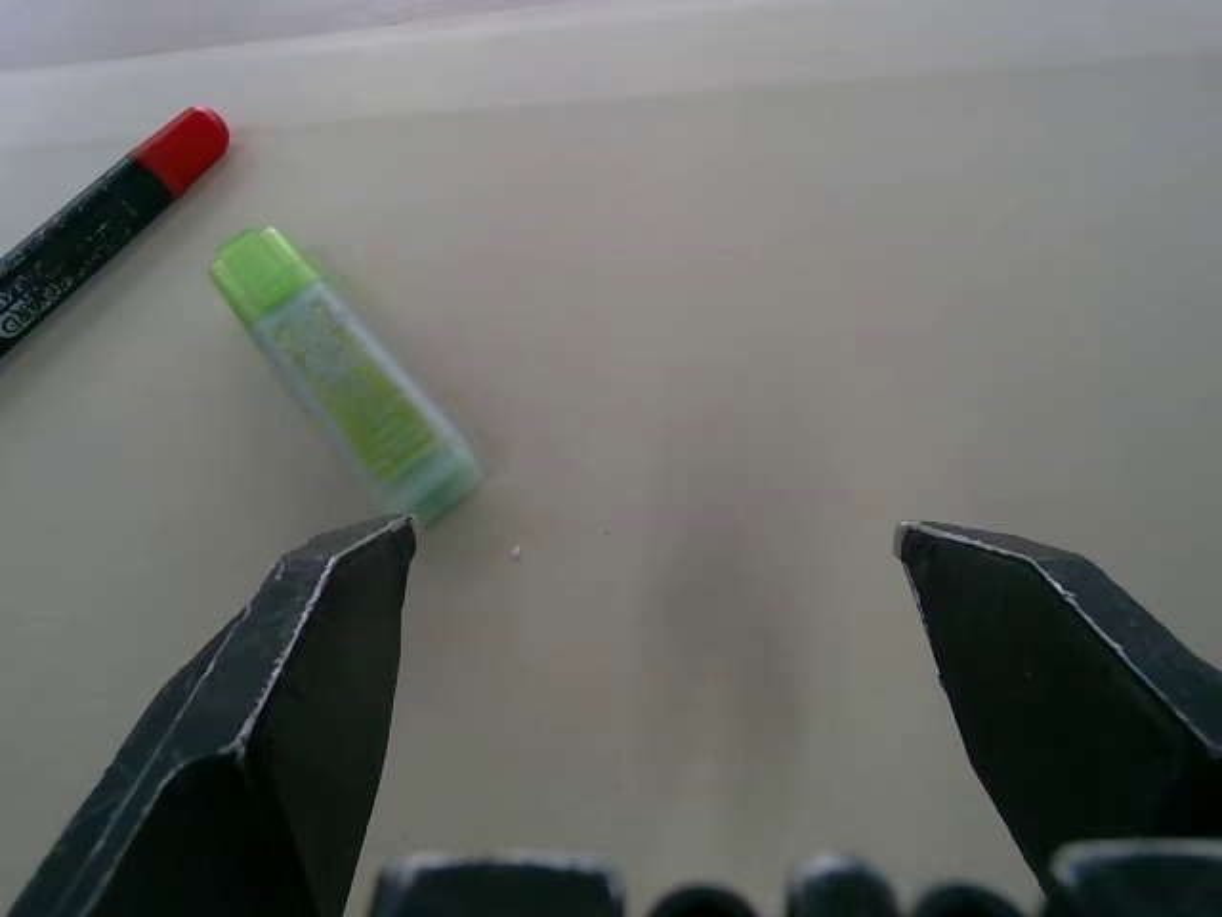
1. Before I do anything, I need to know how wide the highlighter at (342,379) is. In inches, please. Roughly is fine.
1
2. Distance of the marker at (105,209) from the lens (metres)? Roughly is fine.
0.25
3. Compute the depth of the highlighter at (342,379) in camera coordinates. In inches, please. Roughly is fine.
7
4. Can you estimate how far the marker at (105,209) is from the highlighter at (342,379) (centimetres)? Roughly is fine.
14
